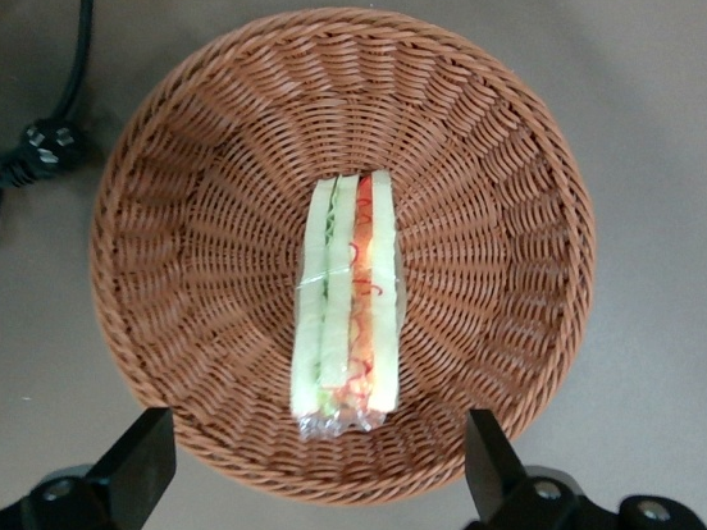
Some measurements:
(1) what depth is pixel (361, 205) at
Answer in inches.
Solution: roughly 11.3 inches
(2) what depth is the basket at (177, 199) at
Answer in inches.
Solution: roughly 12.5 inches
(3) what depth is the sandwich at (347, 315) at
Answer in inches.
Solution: roughly 9.7 inches
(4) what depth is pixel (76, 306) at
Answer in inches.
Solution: roughly 13.7 inches
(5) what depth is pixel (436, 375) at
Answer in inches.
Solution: roughly 13.3 inches
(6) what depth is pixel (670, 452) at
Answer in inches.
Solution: roughly 14.2 inches
